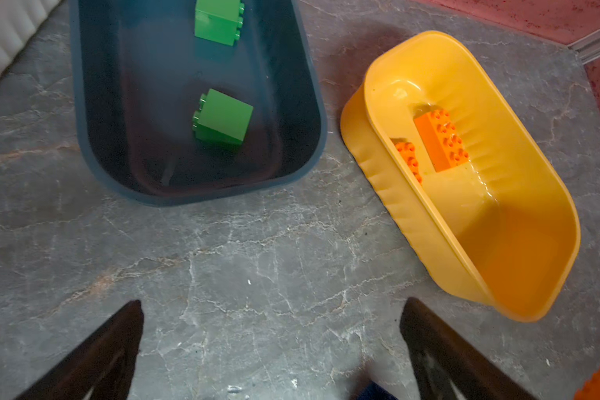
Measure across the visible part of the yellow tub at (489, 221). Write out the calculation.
Actual span: about 16.5 cm
Edge pixels: (399, 227), (531, 139)
Apparent span = sqrt((531 - 399)^2 + (227 - 139)^2) = 159 px
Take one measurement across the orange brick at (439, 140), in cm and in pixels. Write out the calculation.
Actual span: about 3.8 cm
Edge pixels: (425, 147), (456, 133)
Apparent span = sqrt((456 - 425)^2 + (147 - 133)^2) = 34 px
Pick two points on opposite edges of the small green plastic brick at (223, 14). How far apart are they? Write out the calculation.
Actual span: about 4.2 cm
Edge pixels: (195, 9), (242, 19)
Apparent span = sqrt((242 - 195)^2 + (19 - 9)^2) = 48 px
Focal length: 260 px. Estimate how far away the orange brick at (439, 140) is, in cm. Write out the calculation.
Depth = focal length * actual span / apparent span = 260 * 3.8 / 34 = 29.1 cm
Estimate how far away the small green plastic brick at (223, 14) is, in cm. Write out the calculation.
Depth = focal length * actual span / apparent span = 260 * 4.2 / 48 = 22.8 cm
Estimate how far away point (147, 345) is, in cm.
18.8
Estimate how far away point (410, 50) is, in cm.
27.0
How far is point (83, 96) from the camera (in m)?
0.156
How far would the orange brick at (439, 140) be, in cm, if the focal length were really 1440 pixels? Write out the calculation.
Depth = focal length * actual span / apparent span = 1440 * 3.8 / 34 = 160.9 cm
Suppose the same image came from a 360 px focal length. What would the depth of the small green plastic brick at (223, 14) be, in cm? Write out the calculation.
Depth = focal length * actual span / apparent span = 360 * 4.2 / 48 = 31.5 cm
